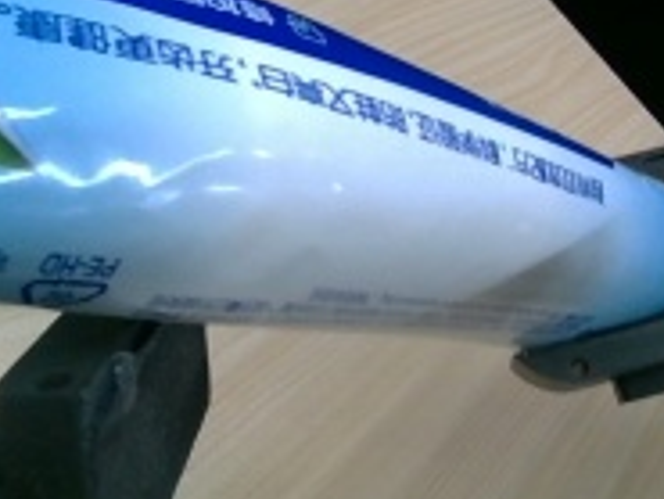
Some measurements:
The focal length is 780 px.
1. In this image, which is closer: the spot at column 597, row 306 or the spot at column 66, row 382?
The spot at column 66, row 382
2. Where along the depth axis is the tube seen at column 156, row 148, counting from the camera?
About 2.7 in
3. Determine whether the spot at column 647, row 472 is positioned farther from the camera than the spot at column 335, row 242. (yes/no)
Yes
